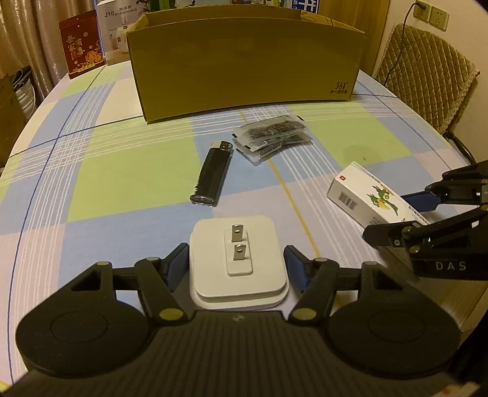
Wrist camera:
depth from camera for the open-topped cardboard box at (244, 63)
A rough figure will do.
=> around 25 cm
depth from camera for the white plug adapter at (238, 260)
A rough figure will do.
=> around 13 cm
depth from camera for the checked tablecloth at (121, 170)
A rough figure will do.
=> around 23 cm
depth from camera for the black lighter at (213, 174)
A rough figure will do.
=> around 21 cm
